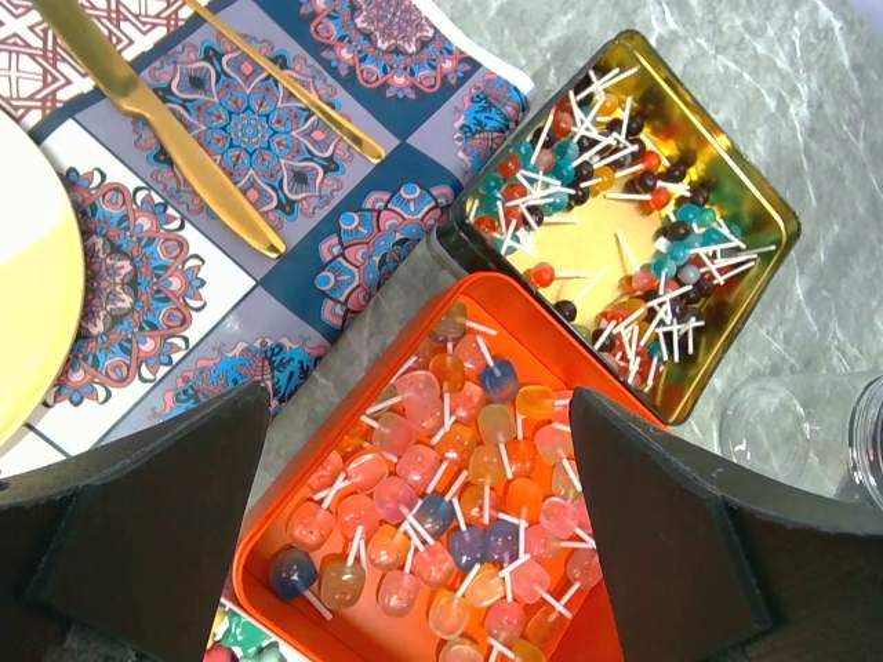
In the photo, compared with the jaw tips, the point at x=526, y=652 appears lower.
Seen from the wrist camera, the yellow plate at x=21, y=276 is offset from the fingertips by 18 cm left.
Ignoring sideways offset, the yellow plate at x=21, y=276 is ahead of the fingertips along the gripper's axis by 9 cm.
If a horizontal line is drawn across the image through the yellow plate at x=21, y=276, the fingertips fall below it.
